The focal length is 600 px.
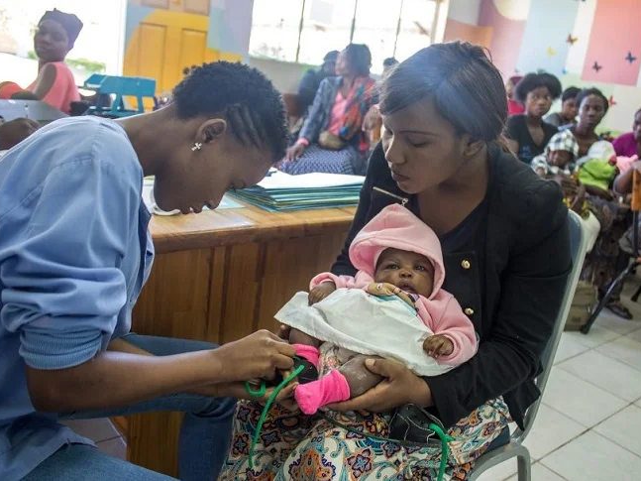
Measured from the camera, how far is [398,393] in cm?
114

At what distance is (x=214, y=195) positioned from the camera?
42.9 inches

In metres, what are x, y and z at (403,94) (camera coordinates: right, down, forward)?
(0.17, -0.30, 1.25)

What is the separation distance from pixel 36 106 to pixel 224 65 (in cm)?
200

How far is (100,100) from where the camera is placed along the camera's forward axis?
150 inches

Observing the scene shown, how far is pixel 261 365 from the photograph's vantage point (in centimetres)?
104

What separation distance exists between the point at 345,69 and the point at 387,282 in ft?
11.6

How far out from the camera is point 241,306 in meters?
1.76

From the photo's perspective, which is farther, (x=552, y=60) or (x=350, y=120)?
(x=552, y=60)

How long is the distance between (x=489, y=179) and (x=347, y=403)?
60cm

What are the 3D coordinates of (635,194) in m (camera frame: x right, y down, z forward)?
(1.89, -0.27, 3.62)

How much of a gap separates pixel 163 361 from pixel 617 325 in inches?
139

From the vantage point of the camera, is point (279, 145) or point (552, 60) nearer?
point (279, 145)

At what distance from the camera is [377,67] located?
7.05 meters

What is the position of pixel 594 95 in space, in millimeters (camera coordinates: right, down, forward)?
(1926, -1015, 4228)

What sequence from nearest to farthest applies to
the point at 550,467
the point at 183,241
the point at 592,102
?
the point at 183,241
the point at 550,467
the point at 592,102

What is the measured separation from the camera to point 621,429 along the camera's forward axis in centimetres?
258

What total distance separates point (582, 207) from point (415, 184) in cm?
265

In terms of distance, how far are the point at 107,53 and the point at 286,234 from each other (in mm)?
4431

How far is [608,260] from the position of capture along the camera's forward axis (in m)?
4.10

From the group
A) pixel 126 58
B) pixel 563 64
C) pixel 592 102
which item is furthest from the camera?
pixel 563 64

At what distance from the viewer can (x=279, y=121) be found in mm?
1117

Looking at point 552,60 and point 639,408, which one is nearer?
point 639,408
